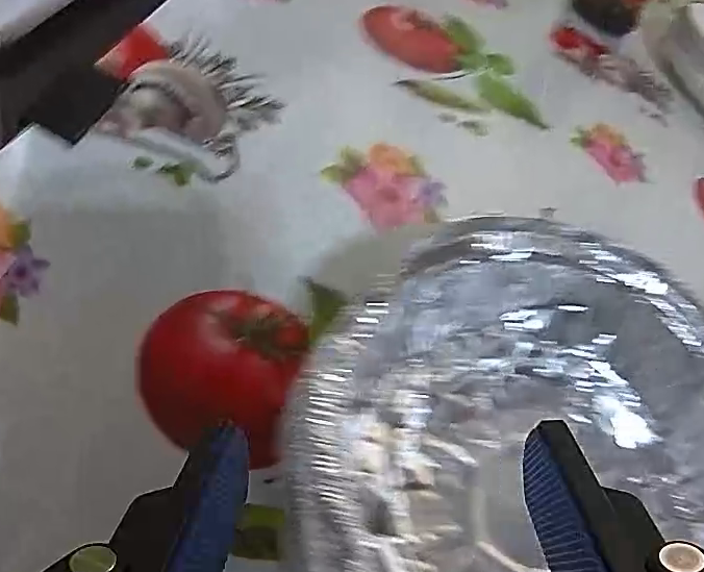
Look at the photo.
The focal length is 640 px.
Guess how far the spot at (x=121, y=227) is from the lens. 0.23 meters
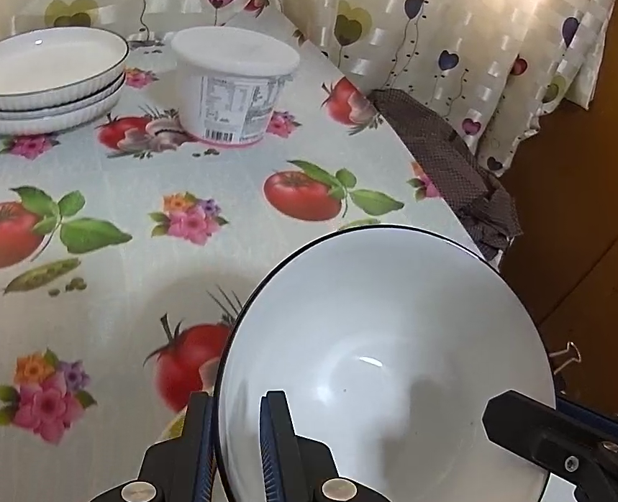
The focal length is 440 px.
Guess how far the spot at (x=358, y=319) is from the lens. 0.17 meters
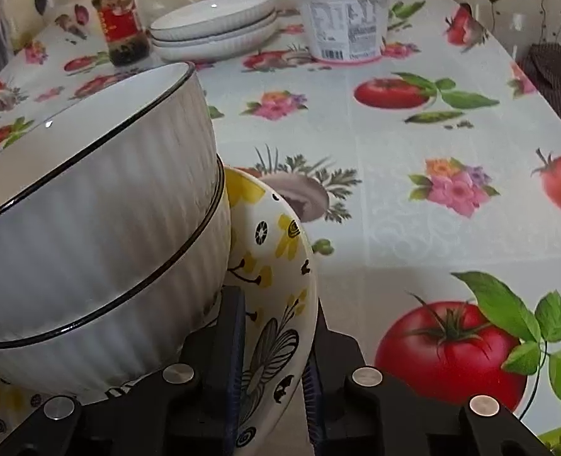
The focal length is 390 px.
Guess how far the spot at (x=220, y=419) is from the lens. 0.07 meters
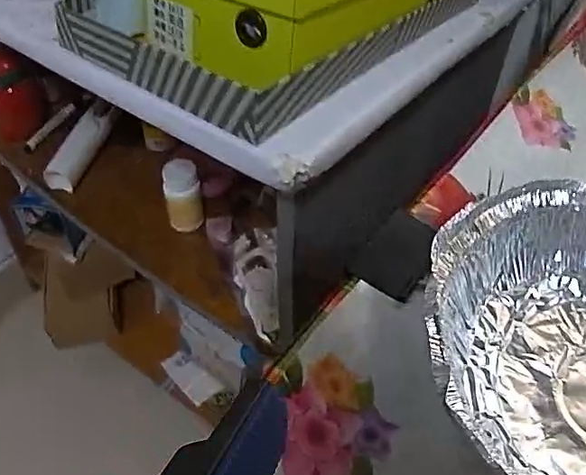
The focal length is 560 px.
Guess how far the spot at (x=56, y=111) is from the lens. 0.81 meters
